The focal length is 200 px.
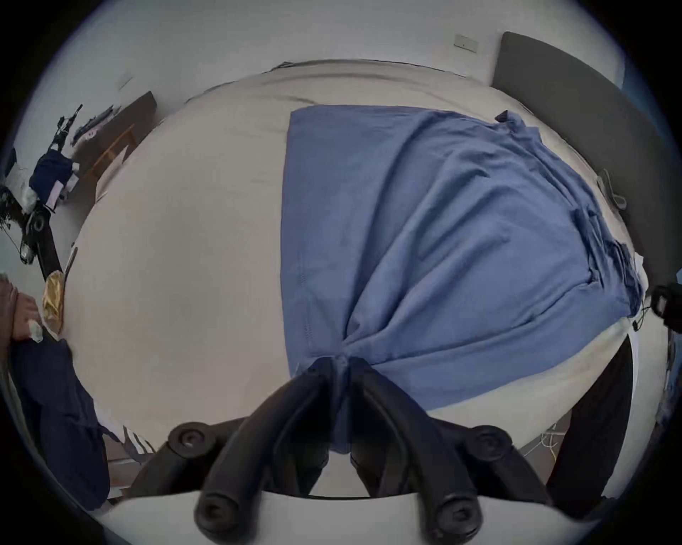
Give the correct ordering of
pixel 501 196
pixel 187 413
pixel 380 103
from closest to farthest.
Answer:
1. pixel 187 413
2. pixel 501 196
3. pixel 380 103

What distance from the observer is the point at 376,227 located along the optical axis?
169mm

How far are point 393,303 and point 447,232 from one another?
82mm

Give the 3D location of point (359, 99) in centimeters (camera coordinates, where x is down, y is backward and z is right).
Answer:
(-35.6, -31.2, 3.7)

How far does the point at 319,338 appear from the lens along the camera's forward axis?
0.134m

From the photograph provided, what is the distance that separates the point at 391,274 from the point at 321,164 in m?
0.154

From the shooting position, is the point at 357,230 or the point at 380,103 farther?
the point at 380,103

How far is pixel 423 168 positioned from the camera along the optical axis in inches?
7.82

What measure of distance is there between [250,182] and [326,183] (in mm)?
93

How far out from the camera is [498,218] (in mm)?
160

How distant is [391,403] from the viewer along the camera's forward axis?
6.5 cm

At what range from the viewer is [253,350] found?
0.441 ft

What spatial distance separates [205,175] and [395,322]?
30.8 cm

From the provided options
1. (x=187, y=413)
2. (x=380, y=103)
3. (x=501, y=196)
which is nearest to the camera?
(x=187, y=413)

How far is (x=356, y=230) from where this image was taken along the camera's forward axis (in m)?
0.167

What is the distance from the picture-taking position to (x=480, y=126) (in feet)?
0.837

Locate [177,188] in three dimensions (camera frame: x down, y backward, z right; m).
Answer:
(-0.131, -0.225, -0.252)

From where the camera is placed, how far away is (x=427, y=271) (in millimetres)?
152

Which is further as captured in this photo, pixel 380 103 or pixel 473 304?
pixel 380 103

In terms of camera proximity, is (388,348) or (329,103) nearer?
(388,348)

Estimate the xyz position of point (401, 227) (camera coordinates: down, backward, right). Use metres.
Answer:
(-0.040, -0.166, 0.052)

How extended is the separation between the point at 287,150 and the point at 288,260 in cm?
16.9

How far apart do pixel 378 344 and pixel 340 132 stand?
10.73 inches
